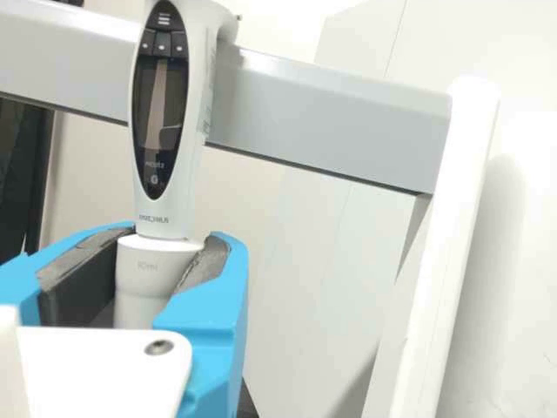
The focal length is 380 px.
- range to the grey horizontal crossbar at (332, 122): 18.4 cm
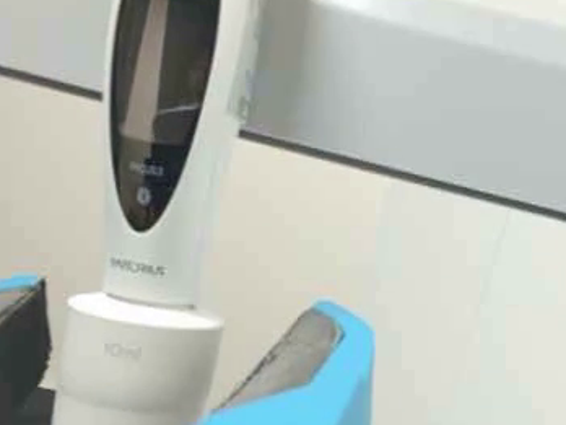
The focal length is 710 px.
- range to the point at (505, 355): 31.5 cm
